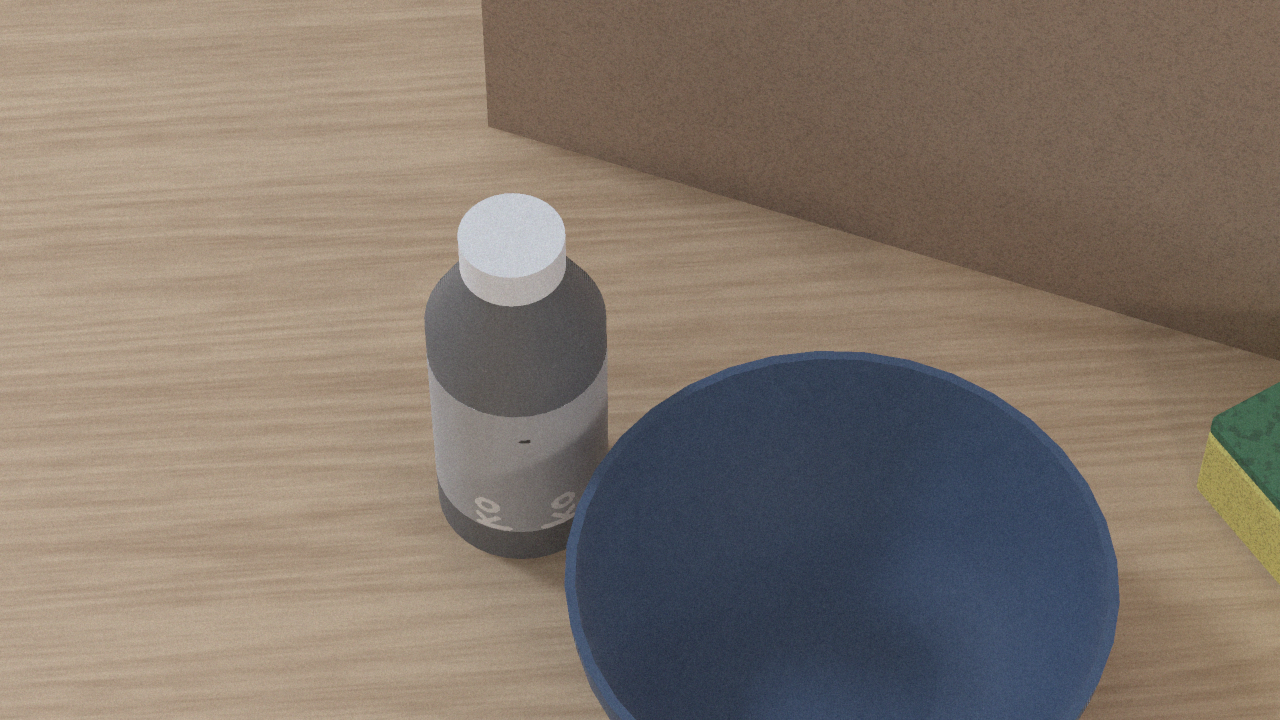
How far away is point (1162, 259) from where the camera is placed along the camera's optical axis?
1035 mm

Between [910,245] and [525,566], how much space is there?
17.2 centimetres

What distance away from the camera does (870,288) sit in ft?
3.51

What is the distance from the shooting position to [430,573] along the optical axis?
1.00m

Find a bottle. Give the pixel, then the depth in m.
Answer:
[516, 380], 0.936 m

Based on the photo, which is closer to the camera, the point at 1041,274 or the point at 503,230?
the point at 503,230

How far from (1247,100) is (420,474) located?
27.5cm

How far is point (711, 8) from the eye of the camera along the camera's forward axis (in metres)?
1.02

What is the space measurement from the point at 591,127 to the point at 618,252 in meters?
0.04

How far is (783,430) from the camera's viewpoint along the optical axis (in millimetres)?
994

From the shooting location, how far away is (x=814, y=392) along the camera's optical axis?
3.240 ft

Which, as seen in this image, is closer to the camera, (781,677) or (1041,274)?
(781,677)

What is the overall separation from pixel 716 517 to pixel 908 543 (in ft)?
0.19

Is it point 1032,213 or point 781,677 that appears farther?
point 1032,213

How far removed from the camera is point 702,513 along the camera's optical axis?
992mm

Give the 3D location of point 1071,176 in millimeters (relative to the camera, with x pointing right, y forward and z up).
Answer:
(133, 1021, 56)

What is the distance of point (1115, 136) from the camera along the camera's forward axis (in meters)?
1.00

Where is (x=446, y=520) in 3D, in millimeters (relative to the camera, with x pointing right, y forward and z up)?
(-59, 1016, -49)
